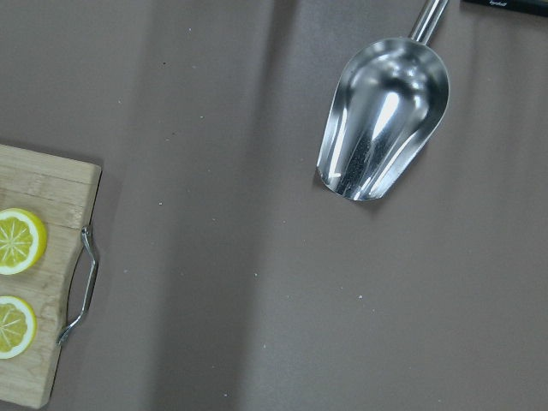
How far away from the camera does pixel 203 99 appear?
1.302 feet

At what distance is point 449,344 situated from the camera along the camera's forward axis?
37.1cm

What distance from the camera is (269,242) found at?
38.6 cm

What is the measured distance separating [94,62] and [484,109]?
0.391 m

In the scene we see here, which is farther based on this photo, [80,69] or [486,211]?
[80,69]

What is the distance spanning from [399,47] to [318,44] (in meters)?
0.085

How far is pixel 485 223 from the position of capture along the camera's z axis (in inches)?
14.80

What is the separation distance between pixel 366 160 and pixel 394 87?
2.75 inches

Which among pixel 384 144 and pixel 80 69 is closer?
pixel 384 144

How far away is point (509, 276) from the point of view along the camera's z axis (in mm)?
372

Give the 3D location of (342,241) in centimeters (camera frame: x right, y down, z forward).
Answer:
(6.5, 3.6, 38.2)

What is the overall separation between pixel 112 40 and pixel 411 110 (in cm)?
30.5

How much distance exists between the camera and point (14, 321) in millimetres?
372

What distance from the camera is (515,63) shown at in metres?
0.383

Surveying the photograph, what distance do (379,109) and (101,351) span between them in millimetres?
353

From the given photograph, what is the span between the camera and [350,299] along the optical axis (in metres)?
0.379

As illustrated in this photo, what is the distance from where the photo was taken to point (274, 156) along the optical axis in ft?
1.280

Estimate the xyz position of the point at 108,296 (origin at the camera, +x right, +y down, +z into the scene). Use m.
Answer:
(-0.164, 0.091, 0.390)

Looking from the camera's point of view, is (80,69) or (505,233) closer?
(505,233)

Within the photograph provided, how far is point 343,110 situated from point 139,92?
0.672 ft

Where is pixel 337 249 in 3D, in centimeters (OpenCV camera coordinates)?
(6.1, 4.4, 38.2)
